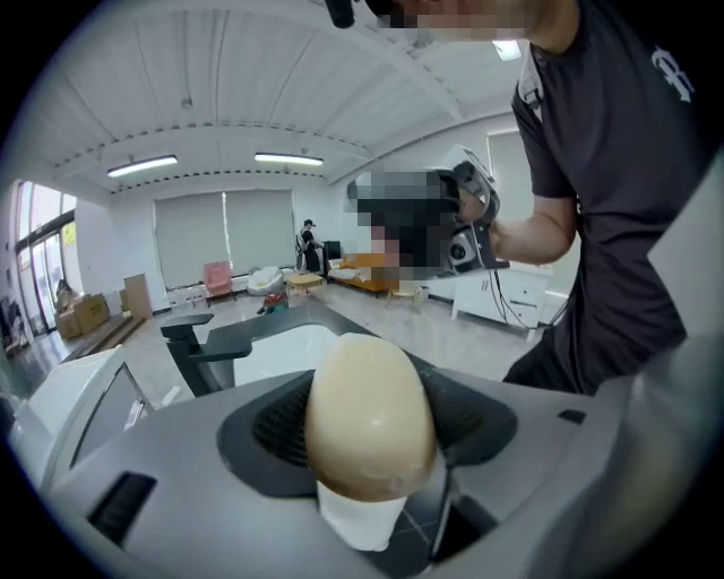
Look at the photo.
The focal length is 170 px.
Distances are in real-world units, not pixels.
**Question:** How far is it from the spot at pixel (x=326, y=137) over to the spot at pixel (x=334, y=198)?
**Answer:** 2.08 metres

**Question:** Please tell me the depth of the spot at pixel (x=311, y=294) as seen from the camera.
**Answer:** 3.58 metres

**Question:** does the spot at pixel (x=261, y=230) sit further than 6.9 metres away from the lens
(yes/no)
**Answer:** No

**Question:** is the spot at pixel (x=326, y=137) closer than 1 metre to the camera
(yes/no)
**Answer:** No

**Question:** Say the depth of the spot at pixel (x=334, y=198).
**Answer:** 4.38 metres

**Question:** Estimate how far from the lens the spot at pixel (x=389, y=304) is.
**Answer:** 2.84 metres

**Question:** Straight-line distance, the spot at pixel (x=261, y=230) to the spot at pixel (x=496, y=318)?
**Answer:** 5.01 metres

**Question:** Please tell me the depth of the spot at pixel (x=496, y=318) as seen from the camera.
**Answer:** 1.70 metres

